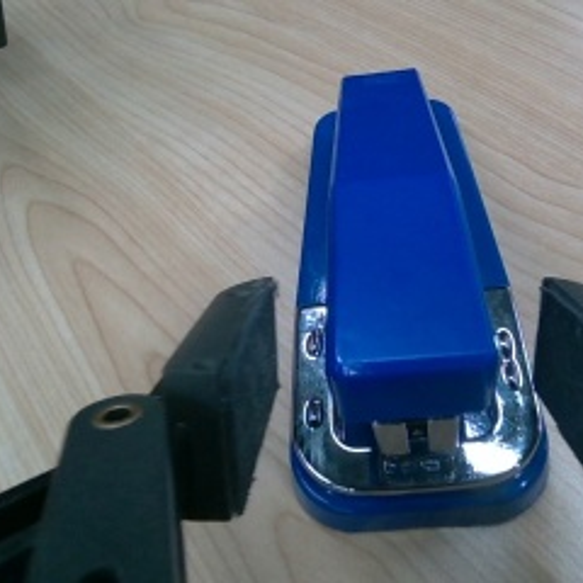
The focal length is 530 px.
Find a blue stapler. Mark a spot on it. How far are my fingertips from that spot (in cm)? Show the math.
Where the fingertips would meet: at (407, 322), depth ~ 11.2 cm
Blue stapler: at (421, 443), depth ~ 10.0 cm
Ahead = object depth - fingertip depth = 10.0 - 11.2 = -1.2 cm
Right of the fingertips ~ 0.2 cm
Down from the fingertips ~ 2.2 cm
Total distance = sqrt(ahead**2 + right**2 + down**2) = sqrt((-1.2)**2 + 0.2**2 + 2.2**2) = 2.5 cm
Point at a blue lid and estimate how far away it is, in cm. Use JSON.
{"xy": [411, 348], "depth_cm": 7.4}
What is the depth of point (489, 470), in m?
0.108
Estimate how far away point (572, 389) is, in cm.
8.4
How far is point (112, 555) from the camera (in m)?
0.047
